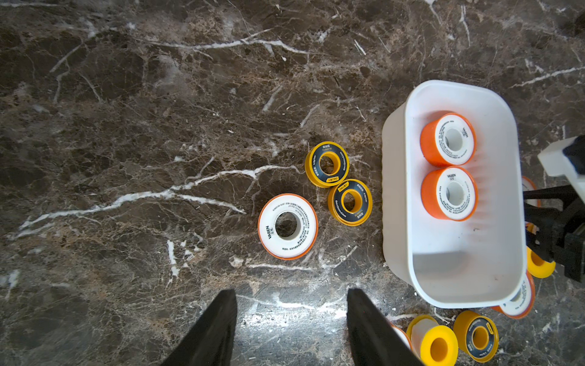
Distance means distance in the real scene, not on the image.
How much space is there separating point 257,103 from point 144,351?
29.8 centimetres

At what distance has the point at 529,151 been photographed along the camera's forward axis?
0.350 m

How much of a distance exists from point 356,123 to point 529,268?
0.320 meters

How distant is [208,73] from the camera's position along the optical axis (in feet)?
0.858

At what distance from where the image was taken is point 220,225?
249 mm

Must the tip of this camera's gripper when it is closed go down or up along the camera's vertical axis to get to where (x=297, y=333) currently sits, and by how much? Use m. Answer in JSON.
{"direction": "down", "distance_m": 0.125}

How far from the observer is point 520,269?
247 millimetres

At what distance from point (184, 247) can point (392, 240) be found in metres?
0.249

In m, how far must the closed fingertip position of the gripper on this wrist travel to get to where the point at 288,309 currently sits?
0.187

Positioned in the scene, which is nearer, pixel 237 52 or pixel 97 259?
pixel 97 259

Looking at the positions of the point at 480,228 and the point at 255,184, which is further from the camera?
the point at 480,228

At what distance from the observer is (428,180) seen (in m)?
0.293

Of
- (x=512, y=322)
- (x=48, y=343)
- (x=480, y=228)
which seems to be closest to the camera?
(x=48, y=343)

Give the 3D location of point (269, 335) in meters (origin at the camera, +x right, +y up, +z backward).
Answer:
(-0.025, -0.173, -0.248)

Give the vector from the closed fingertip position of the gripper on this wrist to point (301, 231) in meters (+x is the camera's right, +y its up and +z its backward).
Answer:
(0.013, -0.004, -0.148)

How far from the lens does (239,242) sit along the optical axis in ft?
0.823

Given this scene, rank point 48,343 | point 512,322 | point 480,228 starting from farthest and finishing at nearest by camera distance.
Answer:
point 512,322, point 480,228, point 48,343

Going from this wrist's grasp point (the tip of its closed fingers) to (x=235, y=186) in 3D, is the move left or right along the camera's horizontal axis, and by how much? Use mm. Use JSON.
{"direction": "left", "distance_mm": 68}

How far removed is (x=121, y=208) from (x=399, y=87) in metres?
0.402

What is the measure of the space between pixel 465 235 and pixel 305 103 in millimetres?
296

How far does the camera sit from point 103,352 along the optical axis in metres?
0.216

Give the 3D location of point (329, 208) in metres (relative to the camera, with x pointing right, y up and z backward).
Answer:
(0.052, -0.032, -0.269)

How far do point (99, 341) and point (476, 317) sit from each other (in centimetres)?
46.6

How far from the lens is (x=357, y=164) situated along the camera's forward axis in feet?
0.954

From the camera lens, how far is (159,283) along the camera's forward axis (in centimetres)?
23.1

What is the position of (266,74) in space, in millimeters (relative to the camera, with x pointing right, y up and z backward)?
(-32, 136, -276)
